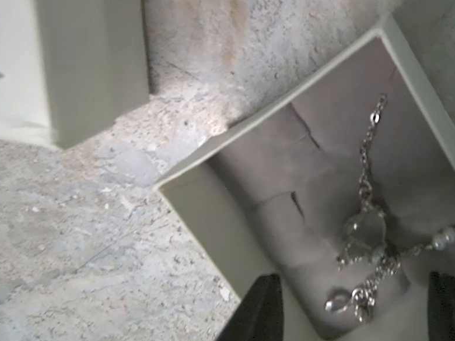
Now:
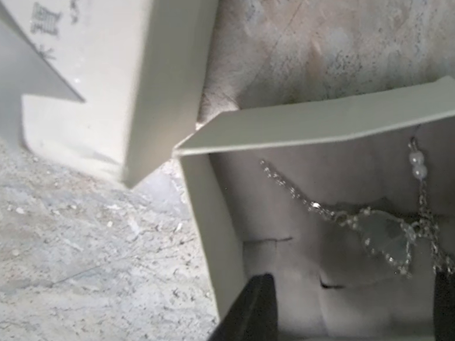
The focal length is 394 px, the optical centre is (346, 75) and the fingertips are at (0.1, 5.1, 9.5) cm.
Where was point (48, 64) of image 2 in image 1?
out of view
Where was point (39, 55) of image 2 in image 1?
out of view
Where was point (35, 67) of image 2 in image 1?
out of view
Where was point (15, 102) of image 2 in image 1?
out of view
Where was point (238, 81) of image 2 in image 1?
[177, 46]
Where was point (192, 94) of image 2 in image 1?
[135, 65]
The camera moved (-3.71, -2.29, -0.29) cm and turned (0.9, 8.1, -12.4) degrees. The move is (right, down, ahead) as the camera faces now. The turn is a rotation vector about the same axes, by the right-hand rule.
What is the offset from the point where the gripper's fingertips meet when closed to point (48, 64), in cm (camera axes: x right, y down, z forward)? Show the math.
Match in image 1: out of view, so can't triangulate
Depth ≈ 8.6 cm
Right of the camera = (x - centre x) · depth / focal length = (48 - 346) · 8.6 / 394 = -6.5 cm
Down from the camera = (y - centre y) · depth / focal length = (64 - 75) · 8.6 / 394 = -0.2 cm
From the fingertips = (right, down, depth) - fingertips = (-6.5, -0.2, 8.6) - (0.1, 5.1, 9.5) = (-6.6, -5.3, -0.9) cm
If I closed now, would that point be between the fingertips? no
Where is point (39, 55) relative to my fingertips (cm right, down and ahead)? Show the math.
Match in image 1: out of view, so can't triangulate
Depth ≈ 8.6 cm
Right of the camera = (x - centre x) · depth / focal length = (39 - 346) · 8.6 / 394 = -6.7 cm
Down from the camera = (y - centre y) · depth / focal length = (55 - 75) · 8.6 / 394 = -0.4 cm
From the fingertips = (right, down, depth) - fingertips = (-6.7, -0.4, 8.6) - (0.1, 5.1, 9.5) = (-6.8, -5.5, -0.9) cm
If I closed now, would that point be between the fingertips? no
